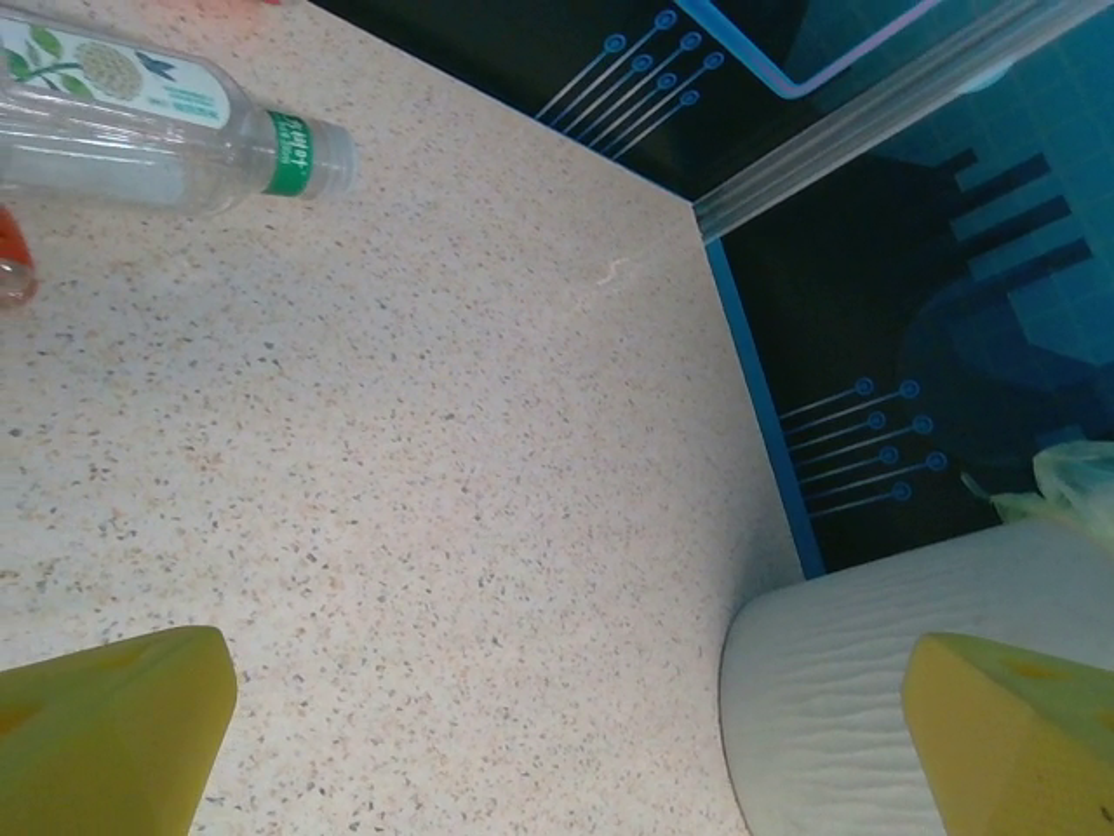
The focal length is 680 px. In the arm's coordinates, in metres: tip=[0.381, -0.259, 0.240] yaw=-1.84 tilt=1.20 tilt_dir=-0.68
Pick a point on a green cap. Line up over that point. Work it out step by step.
Green cap: pixel (291, 155)
Where the gripper would land: (95, 758)
Gap right in the picture ≈ -0.016 m, ignoring height (the point only appears right of the landing spot because of the viewpoint)
Gap up in the picture ≈ 0.256 m
Picture right, in the arm's axes = (cos(yaw), sin(yaw)) = (cos(-1.84), sin(-1.84)) = (-0.266, -0.964)
Picture up, in the arm's axes = (-sin(yaw), cos(yaw)) = (0.964, -0.266)
Move = gap right × picture right + gap up × picture up = -0.016 × (-0.266, -0.964) + 0.256 × (0.964, -0.266) = (0.251, -0.053) m
Goal = tip + move = (0.381, -0.259) + (0.251, -0.053) = (0.632, -0.312) m
Distance to move = √(0.251² + (-0.053)²) = 0.257 m
Lined up already (within 0.02 m)? 0.257 ≥ 0.02, so no
